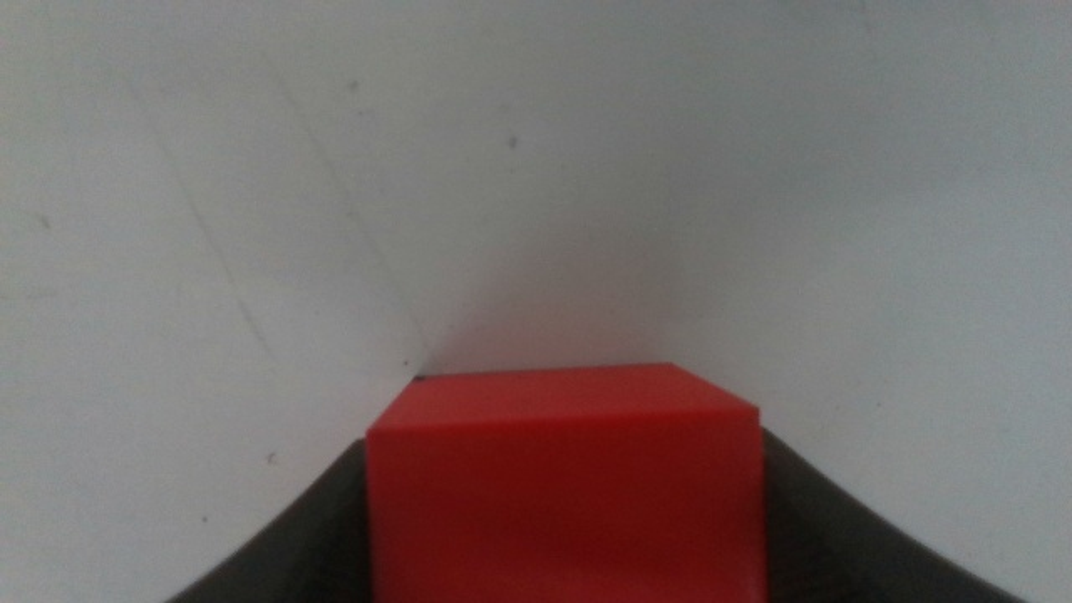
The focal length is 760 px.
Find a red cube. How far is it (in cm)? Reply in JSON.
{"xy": [566, 479], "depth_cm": 10.2}
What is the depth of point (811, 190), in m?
0.149
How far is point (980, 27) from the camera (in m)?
0.150
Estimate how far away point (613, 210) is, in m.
0.144
